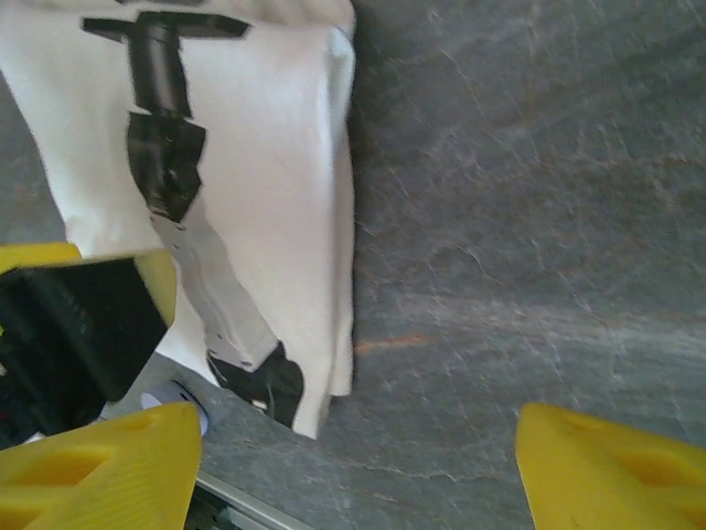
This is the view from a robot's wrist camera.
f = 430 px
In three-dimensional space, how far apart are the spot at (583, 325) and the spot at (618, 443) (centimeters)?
10.5cm
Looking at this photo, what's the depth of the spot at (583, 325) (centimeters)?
16.7cm
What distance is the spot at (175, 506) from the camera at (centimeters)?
8.3cm
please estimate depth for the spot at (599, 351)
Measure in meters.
0.167m
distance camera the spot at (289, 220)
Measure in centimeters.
18.5cm
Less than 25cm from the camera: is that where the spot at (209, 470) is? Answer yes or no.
No
